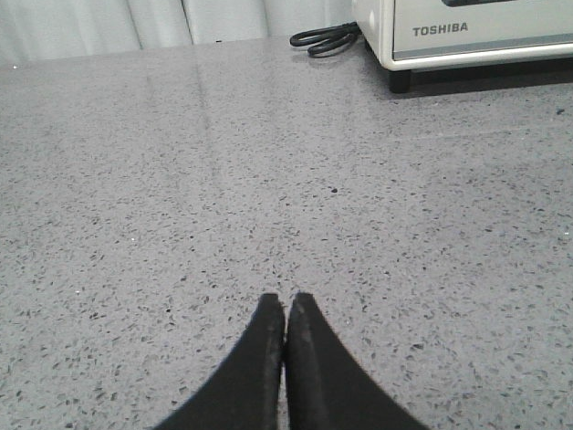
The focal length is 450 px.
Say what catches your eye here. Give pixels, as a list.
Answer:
- black power cord (324, 36)

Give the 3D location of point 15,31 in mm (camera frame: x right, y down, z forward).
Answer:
(-371, -251, 611)

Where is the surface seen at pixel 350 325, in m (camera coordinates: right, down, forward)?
(0.026, 0.044, 0.182)

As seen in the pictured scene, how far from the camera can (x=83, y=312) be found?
0.674 feet

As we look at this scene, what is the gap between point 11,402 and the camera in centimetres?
17.1

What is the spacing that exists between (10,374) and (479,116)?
31.9 centimetres

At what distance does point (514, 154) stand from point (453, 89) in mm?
121

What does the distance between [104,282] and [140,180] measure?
3.99 inches

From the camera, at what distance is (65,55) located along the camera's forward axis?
0.63 meters

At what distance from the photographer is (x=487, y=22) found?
33.6 centimetres

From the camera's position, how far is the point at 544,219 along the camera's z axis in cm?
22.4

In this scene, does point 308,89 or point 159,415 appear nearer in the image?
point 159,415

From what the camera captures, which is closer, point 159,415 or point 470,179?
point 159,415

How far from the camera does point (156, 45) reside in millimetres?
615

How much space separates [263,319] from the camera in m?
0.10

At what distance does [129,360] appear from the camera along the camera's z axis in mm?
180

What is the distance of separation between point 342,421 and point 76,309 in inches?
6.99

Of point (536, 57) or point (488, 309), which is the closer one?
point (488, 309)
